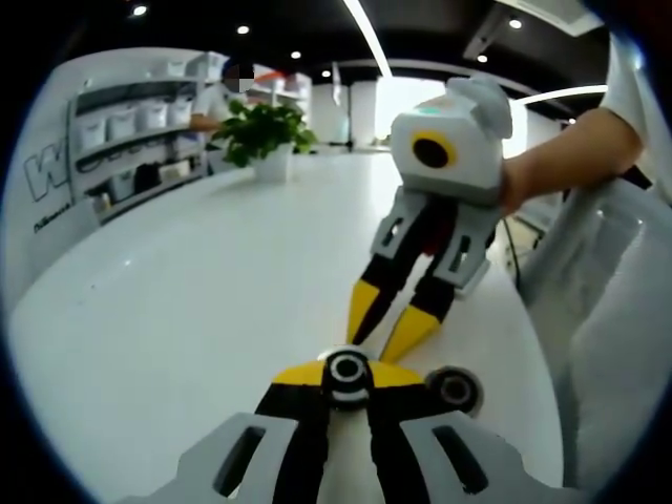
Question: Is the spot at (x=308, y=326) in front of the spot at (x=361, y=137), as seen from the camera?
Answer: yes

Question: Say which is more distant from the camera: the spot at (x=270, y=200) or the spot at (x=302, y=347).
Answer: the spot at (x=270, y=200)

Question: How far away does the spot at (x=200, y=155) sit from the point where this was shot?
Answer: 222.3 centimetres

